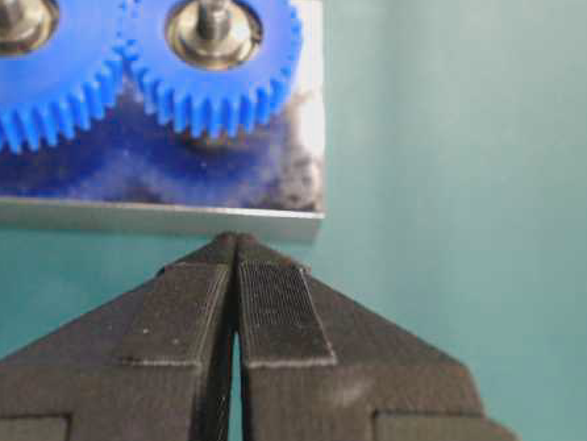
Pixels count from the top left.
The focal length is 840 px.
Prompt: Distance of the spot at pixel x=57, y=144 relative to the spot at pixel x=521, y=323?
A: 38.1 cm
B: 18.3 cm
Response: B

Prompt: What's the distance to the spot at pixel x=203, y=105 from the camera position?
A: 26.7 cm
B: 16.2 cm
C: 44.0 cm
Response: A

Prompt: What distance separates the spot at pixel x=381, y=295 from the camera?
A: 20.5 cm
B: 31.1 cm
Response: B

